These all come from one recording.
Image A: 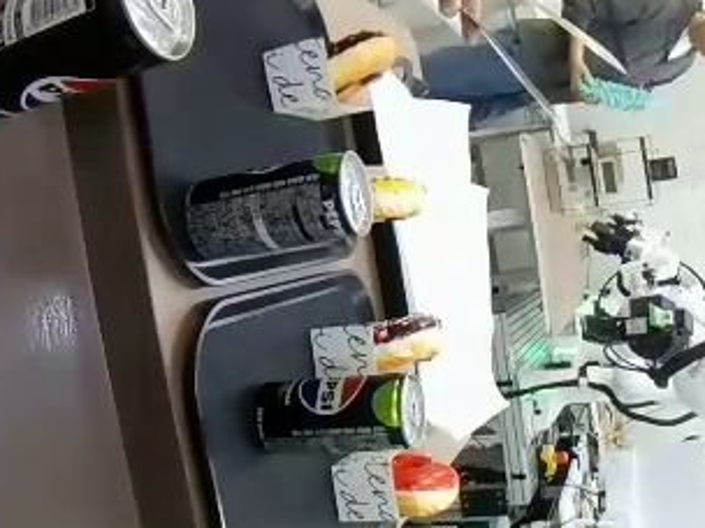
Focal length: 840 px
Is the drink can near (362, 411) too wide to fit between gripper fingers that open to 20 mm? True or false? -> true
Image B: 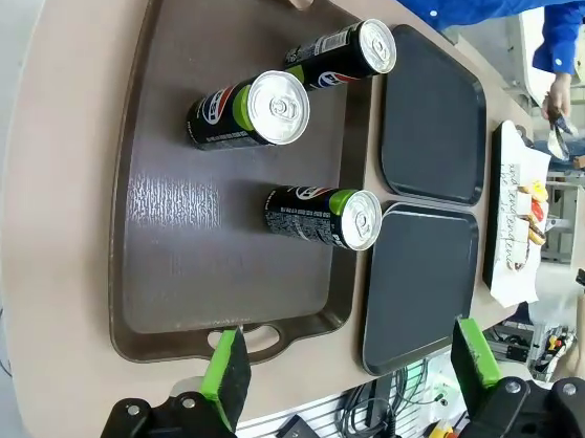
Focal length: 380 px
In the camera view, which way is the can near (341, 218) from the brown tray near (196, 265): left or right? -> right
